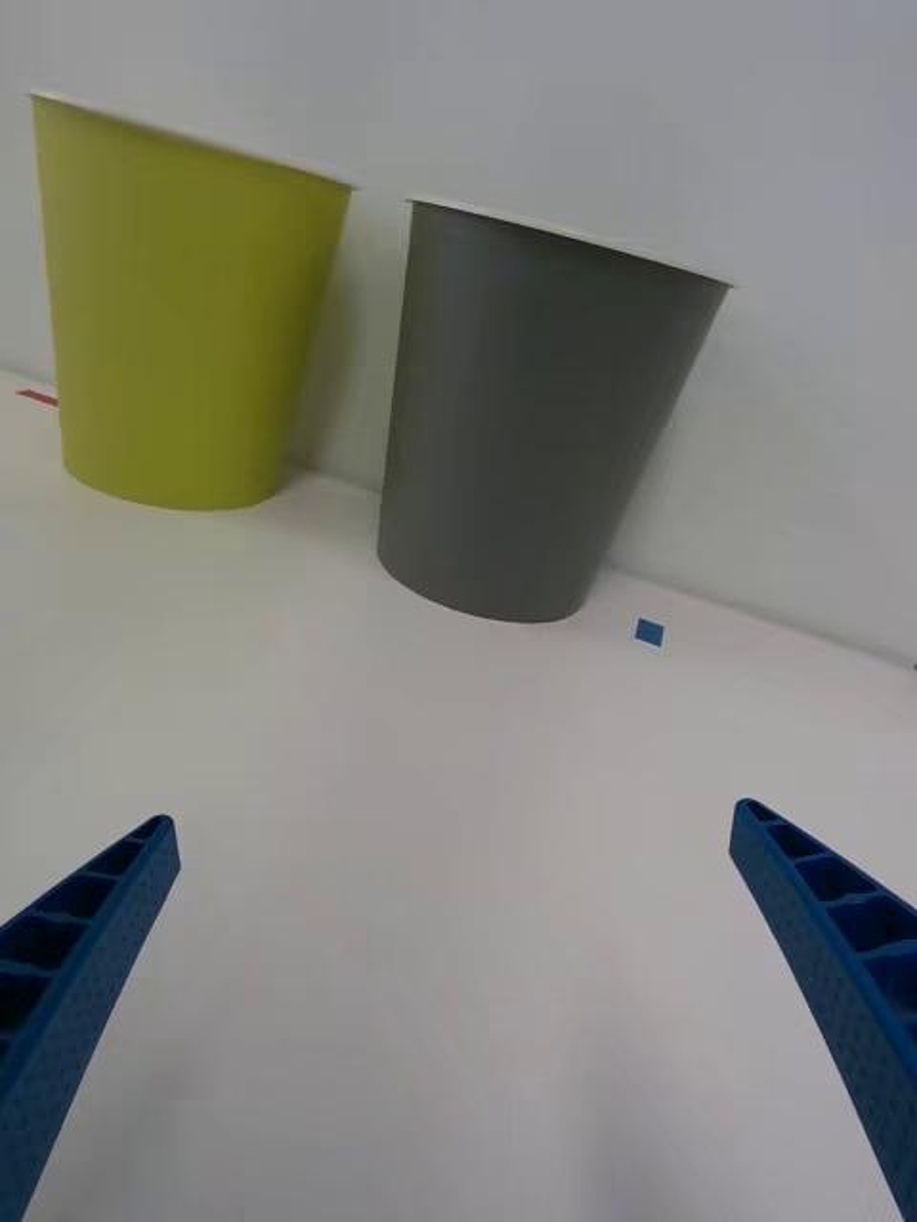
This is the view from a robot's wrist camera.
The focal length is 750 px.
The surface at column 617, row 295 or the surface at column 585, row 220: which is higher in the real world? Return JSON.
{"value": "surface at column 585, row 220"}
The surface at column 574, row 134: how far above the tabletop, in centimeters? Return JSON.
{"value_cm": 29.7}
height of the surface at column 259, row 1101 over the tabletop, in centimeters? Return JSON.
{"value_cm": 0.0}
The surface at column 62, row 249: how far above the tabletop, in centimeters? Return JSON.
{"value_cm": 15.1}
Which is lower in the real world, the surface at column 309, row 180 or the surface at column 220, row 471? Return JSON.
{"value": "surface at column 220, row 471"}
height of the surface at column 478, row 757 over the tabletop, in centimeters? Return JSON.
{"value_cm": 0.0}
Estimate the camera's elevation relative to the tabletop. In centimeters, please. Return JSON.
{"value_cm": 21.4}
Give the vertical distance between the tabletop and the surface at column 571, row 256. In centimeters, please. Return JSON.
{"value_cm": 22.0}
